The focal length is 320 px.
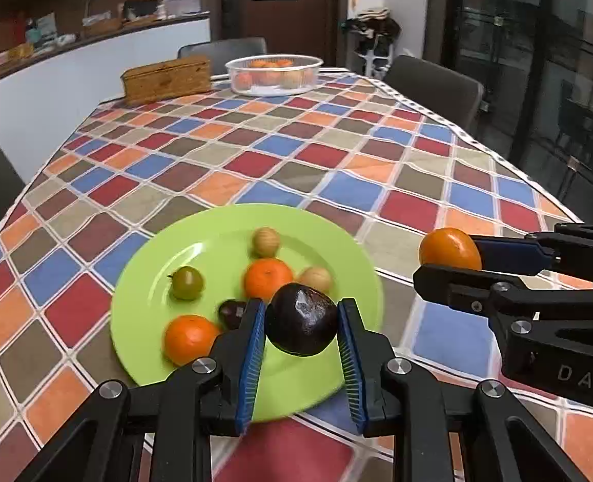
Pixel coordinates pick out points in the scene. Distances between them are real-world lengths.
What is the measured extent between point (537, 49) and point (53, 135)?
2.349 metres

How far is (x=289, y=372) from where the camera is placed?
0.197 m

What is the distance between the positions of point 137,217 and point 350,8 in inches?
88.03

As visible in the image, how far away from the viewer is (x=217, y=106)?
2.186ft

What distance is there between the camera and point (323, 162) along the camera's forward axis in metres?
0.442

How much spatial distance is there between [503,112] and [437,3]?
2.495ft

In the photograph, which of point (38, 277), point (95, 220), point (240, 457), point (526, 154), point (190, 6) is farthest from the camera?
point (190, 6)

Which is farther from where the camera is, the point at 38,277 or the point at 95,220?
the point at 95,220

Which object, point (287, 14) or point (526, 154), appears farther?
point (287, 14)

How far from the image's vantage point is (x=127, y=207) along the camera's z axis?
1.194ft

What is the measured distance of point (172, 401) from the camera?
0.208ft

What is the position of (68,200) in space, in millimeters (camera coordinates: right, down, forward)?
(-344, -56, 382)

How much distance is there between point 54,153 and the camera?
20.95 inches

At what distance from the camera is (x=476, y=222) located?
1.108 feet

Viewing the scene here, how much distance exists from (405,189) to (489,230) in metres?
0.122

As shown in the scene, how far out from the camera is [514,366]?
0.080m

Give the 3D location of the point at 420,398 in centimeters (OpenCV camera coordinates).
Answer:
(2.9, 3.7, 6.3)

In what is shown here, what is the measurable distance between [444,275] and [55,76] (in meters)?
1.897

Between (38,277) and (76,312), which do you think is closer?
(76,312)

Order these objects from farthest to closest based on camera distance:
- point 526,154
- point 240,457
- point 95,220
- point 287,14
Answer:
point 287,14 → point 526,154 → point 95,220 → point 240,457

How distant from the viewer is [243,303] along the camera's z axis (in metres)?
0.223

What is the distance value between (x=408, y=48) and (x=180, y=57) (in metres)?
1.483

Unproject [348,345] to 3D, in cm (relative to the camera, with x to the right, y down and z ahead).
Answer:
(1.6, 3.2, 9.2)
